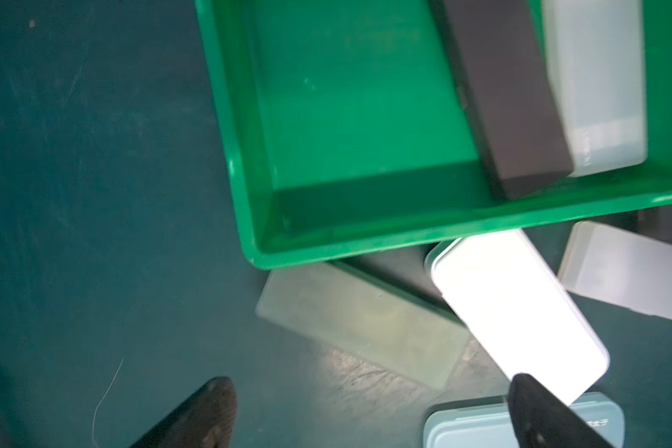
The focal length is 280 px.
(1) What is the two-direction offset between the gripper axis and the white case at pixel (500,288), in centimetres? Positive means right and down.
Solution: 11.7, 9.0
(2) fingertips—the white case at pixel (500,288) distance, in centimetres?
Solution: 20.3
